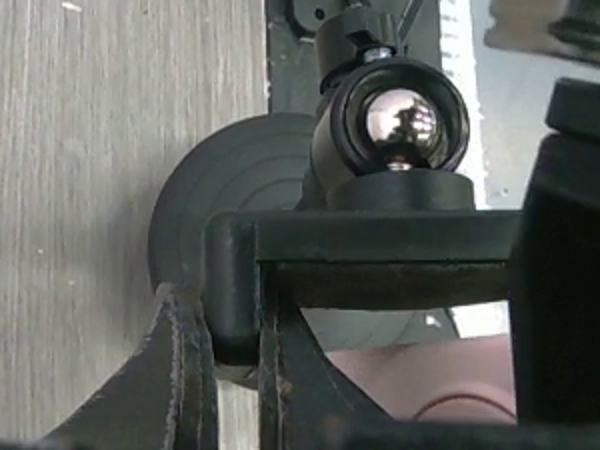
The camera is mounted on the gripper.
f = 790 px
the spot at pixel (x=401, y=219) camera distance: 12.9 cm
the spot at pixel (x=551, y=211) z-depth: 8.0 cm
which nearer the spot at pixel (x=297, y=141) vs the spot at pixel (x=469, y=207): the spot at pixel (x=469, y=207)
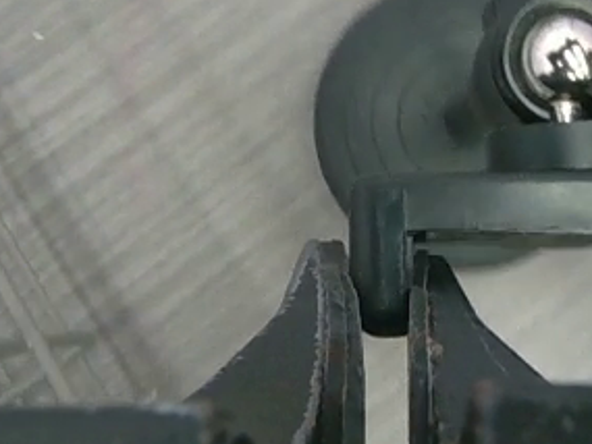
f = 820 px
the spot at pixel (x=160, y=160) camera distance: 33.0 cm
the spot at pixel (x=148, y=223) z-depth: 32.8 cm
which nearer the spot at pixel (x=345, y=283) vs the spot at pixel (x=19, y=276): the spot at pixel (x=345, y=283)
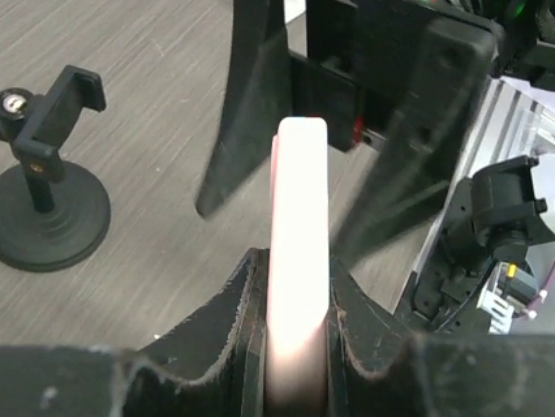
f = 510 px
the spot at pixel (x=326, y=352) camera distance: 8.7 cm
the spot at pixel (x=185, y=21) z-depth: 63.5 cm
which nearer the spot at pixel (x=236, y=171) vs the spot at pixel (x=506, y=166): the spot at pixel (x=236, y=171)
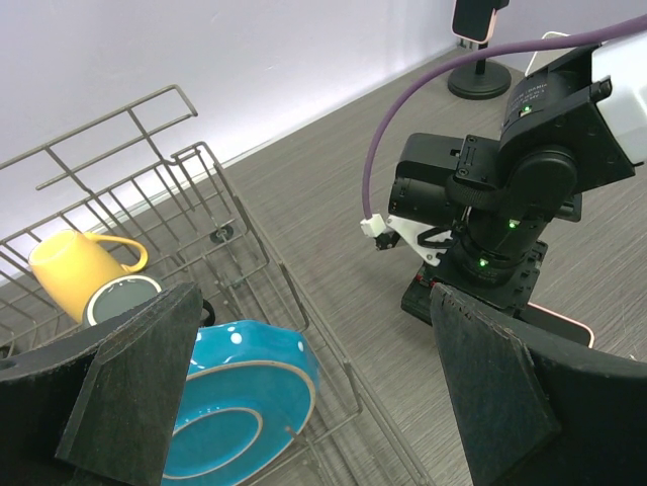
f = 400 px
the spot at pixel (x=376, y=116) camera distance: 72.9 cm
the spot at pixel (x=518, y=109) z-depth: 24.6 cm
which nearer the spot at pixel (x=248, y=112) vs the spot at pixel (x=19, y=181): the spot at pixel (x=19, y=181)
